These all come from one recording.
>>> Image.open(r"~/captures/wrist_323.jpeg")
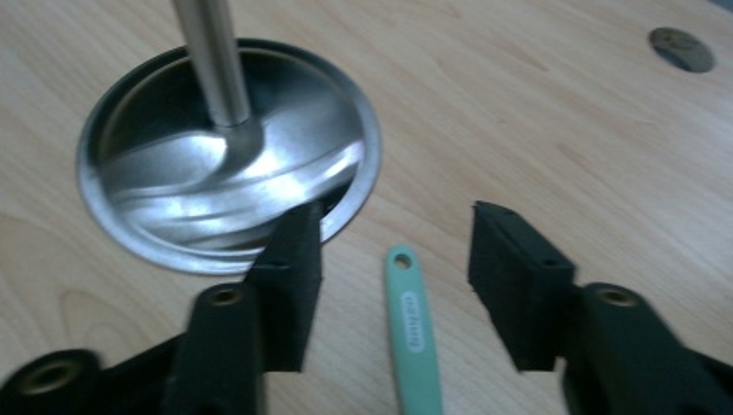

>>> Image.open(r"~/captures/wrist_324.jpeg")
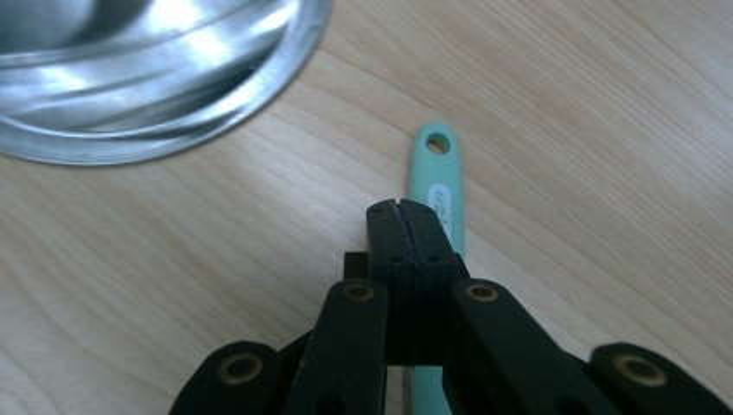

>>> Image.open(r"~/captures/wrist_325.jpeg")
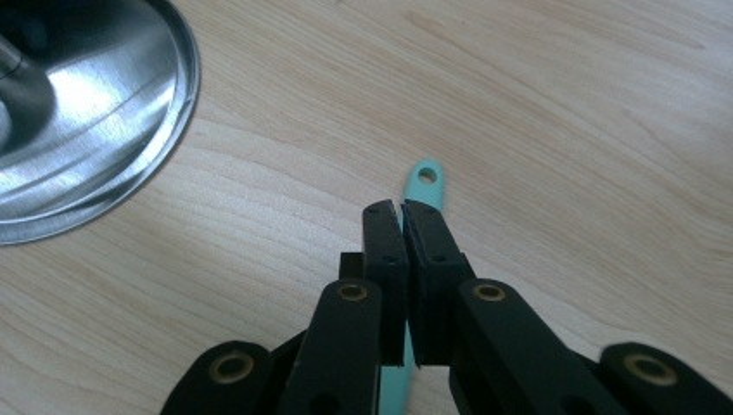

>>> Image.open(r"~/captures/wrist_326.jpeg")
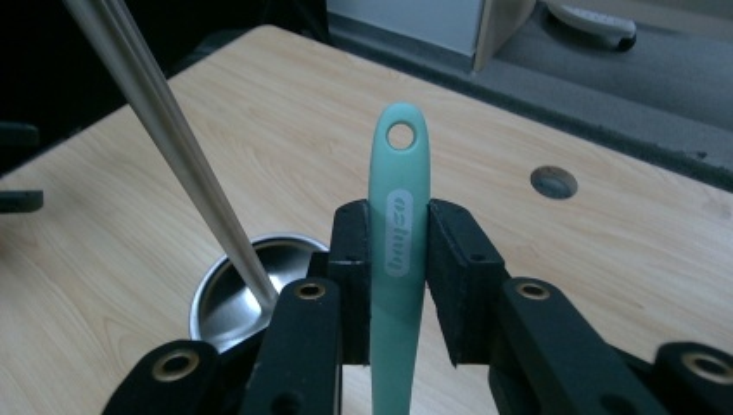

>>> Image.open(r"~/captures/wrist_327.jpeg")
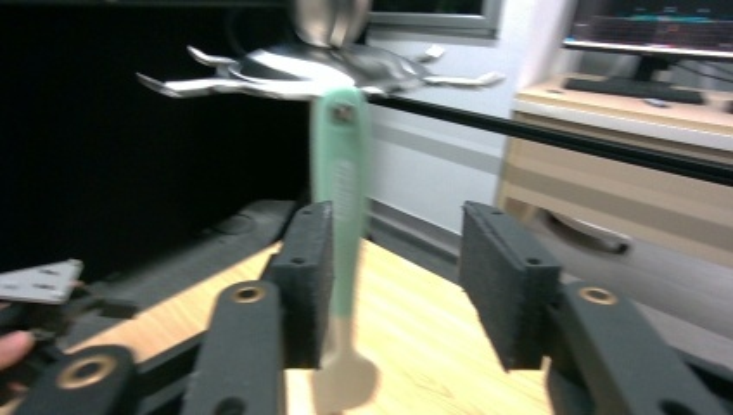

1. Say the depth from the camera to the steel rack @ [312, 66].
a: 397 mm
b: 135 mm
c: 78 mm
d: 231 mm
b
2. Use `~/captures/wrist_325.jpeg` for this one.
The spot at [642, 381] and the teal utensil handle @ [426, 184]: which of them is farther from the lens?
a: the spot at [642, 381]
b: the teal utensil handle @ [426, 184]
b
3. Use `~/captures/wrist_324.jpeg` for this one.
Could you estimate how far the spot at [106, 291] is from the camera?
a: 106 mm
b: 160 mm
a
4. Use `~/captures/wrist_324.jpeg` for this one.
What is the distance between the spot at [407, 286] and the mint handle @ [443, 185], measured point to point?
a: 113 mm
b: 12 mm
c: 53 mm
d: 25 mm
c
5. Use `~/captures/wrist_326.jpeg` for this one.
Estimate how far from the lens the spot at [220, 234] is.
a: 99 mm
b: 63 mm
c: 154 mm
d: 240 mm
d
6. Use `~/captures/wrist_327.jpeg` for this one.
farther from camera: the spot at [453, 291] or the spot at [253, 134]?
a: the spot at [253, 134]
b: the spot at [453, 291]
a
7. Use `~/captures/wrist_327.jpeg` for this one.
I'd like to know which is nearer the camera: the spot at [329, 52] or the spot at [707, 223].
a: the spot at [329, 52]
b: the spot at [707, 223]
a
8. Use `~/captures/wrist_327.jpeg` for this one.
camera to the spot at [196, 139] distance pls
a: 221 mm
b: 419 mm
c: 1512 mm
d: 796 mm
c
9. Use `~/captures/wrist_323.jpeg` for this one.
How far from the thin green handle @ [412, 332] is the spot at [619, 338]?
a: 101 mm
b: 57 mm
a
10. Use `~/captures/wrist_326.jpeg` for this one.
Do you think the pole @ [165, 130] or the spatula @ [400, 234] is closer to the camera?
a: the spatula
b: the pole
a
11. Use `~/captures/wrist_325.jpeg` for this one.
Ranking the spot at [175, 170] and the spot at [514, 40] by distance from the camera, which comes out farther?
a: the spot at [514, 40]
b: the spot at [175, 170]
a
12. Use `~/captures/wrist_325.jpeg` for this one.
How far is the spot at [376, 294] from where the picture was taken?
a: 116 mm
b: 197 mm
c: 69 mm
c
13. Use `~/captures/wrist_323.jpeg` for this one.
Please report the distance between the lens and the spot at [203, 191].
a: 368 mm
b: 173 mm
b
